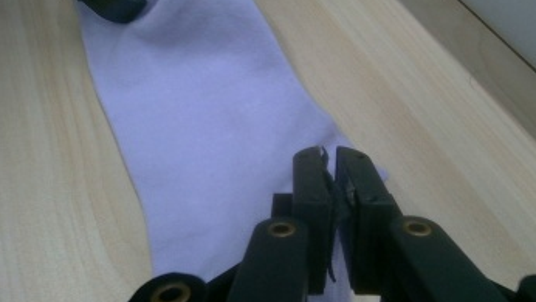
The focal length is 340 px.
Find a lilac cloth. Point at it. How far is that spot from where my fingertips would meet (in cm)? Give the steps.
Where the fingertips would meet: pixel (323, 171), depth ≈ 11.2 cm
Lilac cloth: pixel (214, 115), depth ≈ 14.7 cm
Forward = object depth - fingertip depth = 14.7 - 11.2 = 3.5 cm
Right of the fingertips ≈ -4.5 cm
Down from the fingertips ≈ -2.2 cm
Total distance = sqrt(forward^2 + right^2 + down^2) = sqrt(3.5^2 + (-4.5)^2 + (-2.2)^2) = 6.1 cm
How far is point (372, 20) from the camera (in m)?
0.18
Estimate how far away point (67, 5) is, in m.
0.18
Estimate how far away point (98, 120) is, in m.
0.15
